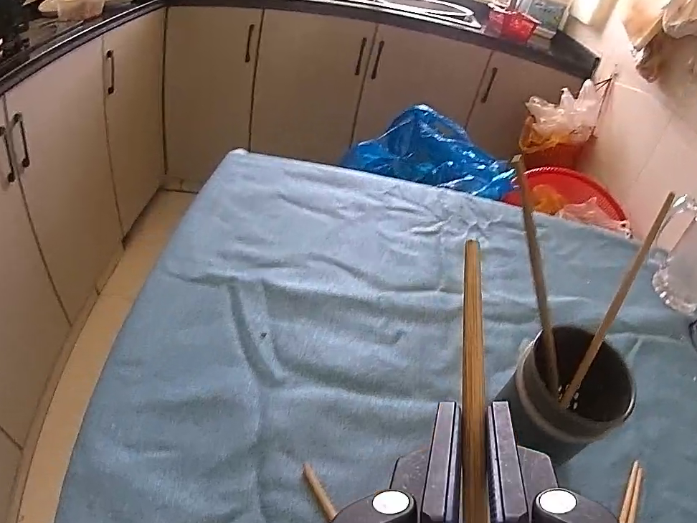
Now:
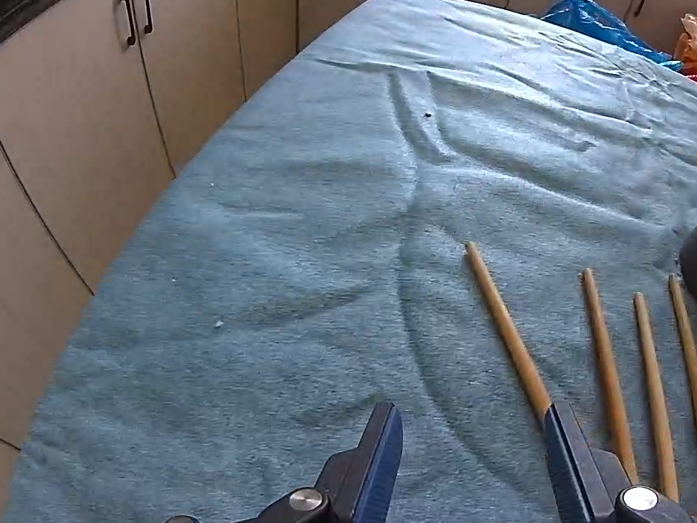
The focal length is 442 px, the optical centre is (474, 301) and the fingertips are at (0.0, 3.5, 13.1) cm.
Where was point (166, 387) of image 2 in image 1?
out of view
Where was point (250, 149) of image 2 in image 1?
[135, 388]
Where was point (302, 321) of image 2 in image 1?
out of view
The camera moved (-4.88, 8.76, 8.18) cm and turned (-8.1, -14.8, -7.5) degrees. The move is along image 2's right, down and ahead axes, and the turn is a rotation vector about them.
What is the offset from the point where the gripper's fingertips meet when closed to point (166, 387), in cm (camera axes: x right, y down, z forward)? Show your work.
In image 1: out of view, so can't triangulate
Estimated depth: about 14.8 cm
Right of the camera: about -12.8 cm
Down from the camera: about 3.6 cm
From the fingertips = (right, down, depth) - fingertips = (-12.8, 3.6, 14.8) - (0.0, 3.5, 13.1) = (-12.8, 0.1, 1.7) cm
Would closing now pinch that exact spot? no
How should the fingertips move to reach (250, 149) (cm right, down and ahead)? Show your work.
In image 1: (135, 388)
Lens distortion: too large to triangulate
Estimated depth: about 23.1 cm
Right of the camera: about -13.6 cm
Down from the camera: about -9.2 cm
From the fingertips = (right, down, depth) - fingertips = (-13.6, -9.2, 23.1) - (0.0, 3.5, 13.1) = (-13.6, -12.7, 10.0) cm
Would closing now pinch that exact spot? no
